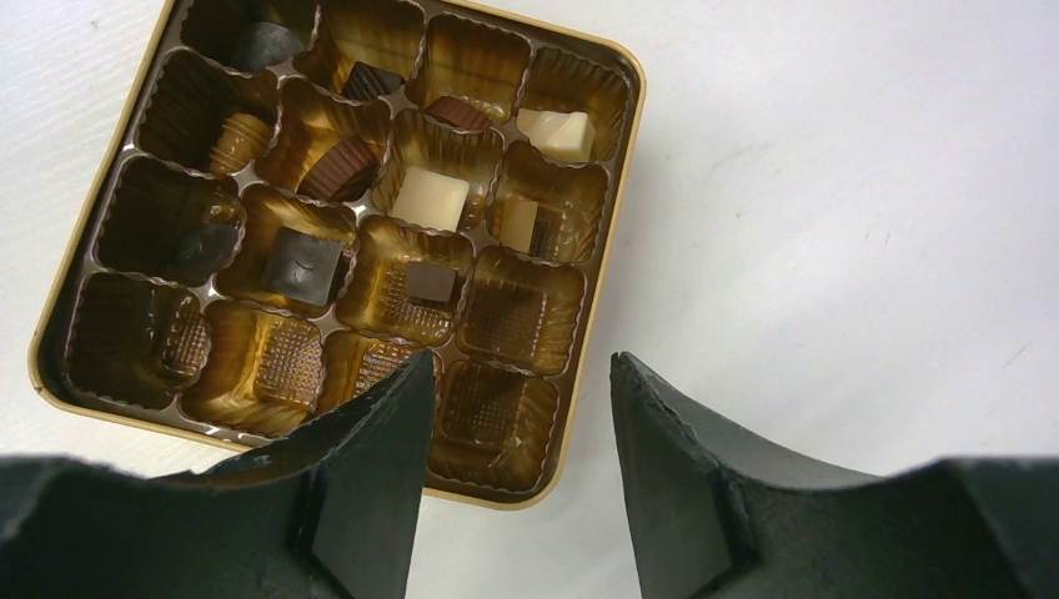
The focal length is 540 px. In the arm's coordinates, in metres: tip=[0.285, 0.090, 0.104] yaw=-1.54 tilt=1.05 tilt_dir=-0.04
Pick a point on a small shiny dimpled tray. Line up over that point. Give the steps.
Small shiny dimpled tray: at (351, 211)
Spot straight below the gripper: (500, 370)
Gap right in the image ≈ -0.057 m
Gap up in the image ≈ 0.056 m
Image right, in the arm's axes = (cos(yaw), sin(yaw)) = (cos(-1.54), sin(-1.54)) = (0.031, -1.000)
Image up, in the arm's axes = (-sin(yaw), cos(yaw)) = (1.000, 0.031)
Move = gap right · image right + gap up · image up = -0.057 · (0.031, -1.000) + 0.056 · (1.000, 0.031) = (0.054, 0.059) m
Target = tip + move = (0.285, 0.090) + (0.054, 0.059) = (0.339, 0.149) m
Length of the move = √(0.054² + 0.059²) = 0.080 m
Lined up before the move (within 0.02 m)? 0.080 ≥ 0.02, so no
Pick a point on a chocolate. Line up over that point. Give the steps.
Chocolate: at (340, 177)
Spot straight below the gripper: (500, 370)
Gap right in the image ≈ -0.068 m
Gap up in the image ≈ 0.077 m
Image right, in the arm's axes = (cos(yaw), sin(yaw)) = (cos(-1.54), sin(-1.54)) = (0.031, -1.000)
Image up, in the arm's axes = (-sin(yaw), cos(yaw)) = (1.000, 0.031)
Move = gap right · image right + gap up · image up = -0.068 · (0.031, -1.000) + 0.077 · (1.000, 0.031) = (0.075, 0.070) m
Target = tip + move = (0.285, 0.090) + (0.075, 0.070) = (0.360, 0.160) m
Length of the move = √(0.075² + 0.070²) = 0.103 m
Lined up before the move (within 0.02 m)? 0.103 ≥ 0.02, so no
